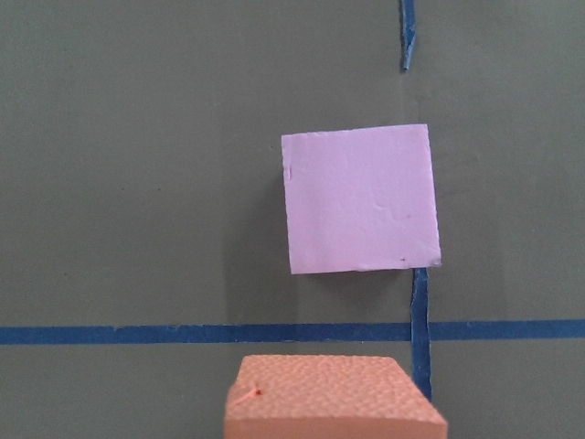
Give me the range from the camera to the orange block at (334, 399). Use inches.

4.1 in, roughly.

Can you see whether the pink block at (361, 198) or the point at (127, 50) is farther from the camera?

The point at (127, 50) is farther.

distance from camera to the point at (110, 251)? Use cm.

That's 24.0 cm.

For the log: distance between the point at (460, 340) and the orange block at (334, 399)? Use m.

The distance is about 0.149 m.

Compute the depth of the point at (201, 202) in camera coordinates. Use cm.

About 24.0 cm from the camera.

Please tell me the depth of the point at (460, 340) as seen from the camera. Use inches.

Depth: 9.0 in.

